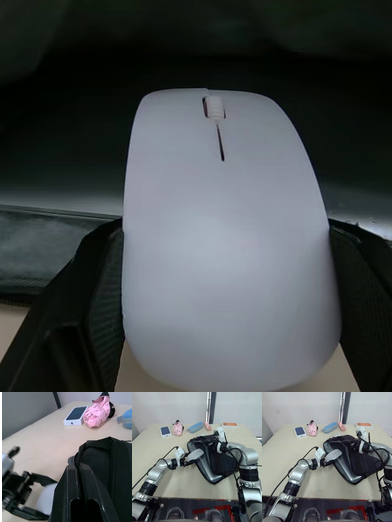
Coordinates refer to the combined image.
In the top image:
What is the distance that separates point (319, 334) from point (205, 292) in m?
0.03

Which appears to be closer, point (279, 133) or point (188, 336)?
point (188, 336)

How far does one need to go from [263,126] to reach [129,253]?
0.06 m

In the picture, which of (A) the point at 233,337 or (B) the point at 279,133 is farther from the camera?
(B) the point at 279,133

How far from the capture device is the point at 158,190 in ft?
0.29

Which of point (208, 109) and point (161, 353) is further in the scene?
point (208, 109)

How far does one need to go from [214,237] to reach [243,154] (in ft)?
0.10

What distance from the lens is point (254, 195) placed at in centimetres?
8.7

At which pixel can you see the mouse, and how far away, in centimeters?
(226, 237), 7.9 centimeters

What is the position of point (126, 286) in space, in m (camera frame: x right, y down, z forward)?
(-0.017, 0.022, 0.077)

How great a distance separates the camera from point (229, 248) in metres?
0.08

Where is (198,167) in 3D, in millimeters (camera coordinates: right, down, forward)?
(1, -8, 93)

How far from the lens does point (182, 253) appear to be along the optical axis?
7.7cm

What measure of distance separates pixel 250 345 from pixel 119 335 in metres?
0.03

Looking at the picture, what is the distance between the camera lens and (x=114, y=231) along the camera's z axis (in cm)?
8.1

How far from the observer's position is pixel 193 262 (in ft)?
0.25

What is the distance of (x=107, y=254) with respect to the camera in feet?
0.23

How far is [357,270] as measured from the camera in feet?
0.23
